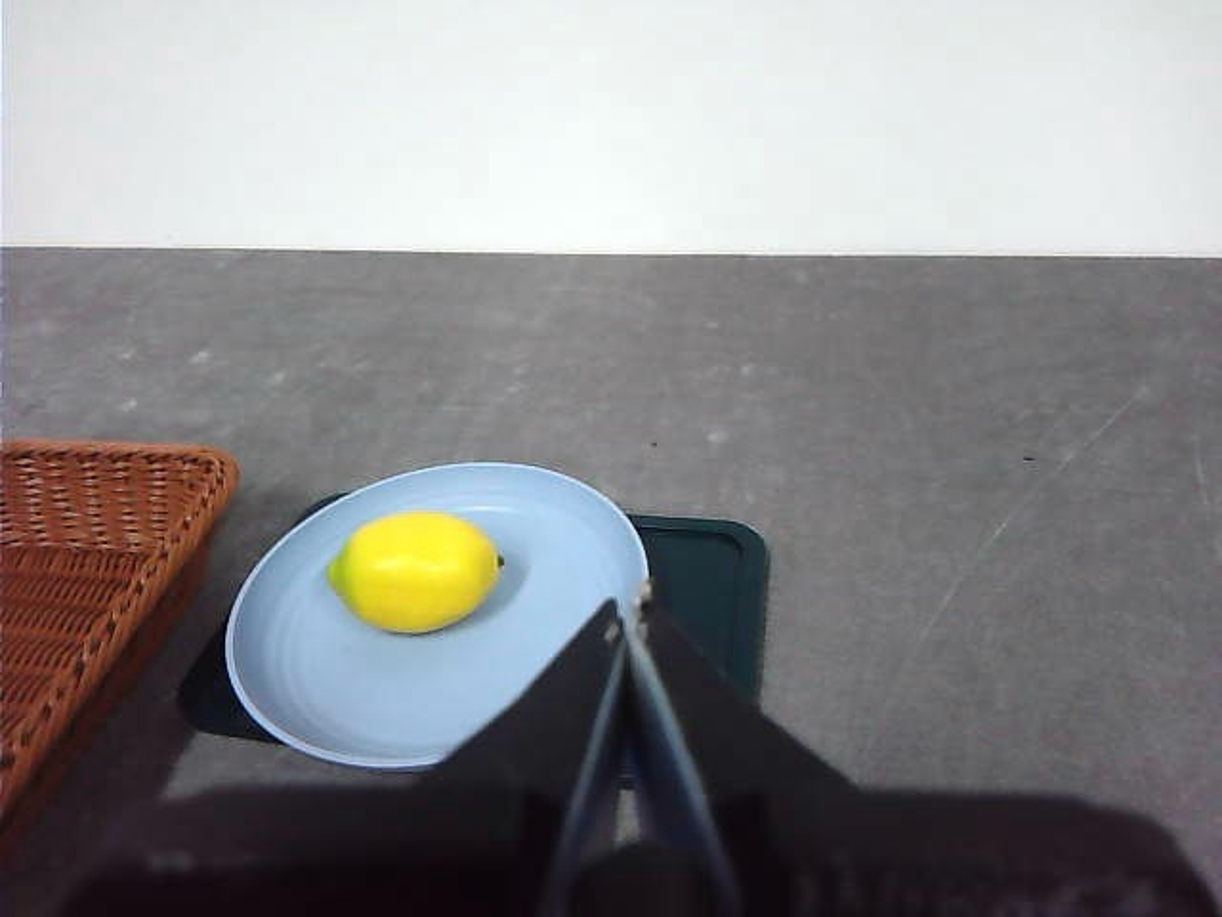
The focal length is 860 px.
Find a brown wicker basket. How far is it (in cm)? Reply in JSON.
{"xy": [79, 556], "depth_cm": 47.4}
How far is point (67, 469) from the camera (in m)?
0.46
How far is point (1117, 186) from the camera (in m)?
0.70
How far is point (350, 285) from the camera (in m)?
0.77
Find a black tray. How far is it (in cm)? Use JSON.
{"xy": [716, 572], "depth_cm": 45.3}
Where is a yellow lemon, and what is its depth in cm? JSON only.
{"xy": [417, 572], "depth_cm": 39.2}
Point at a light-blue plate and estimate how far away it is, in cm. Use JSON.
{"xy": [573, 537], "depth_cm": 46.3}
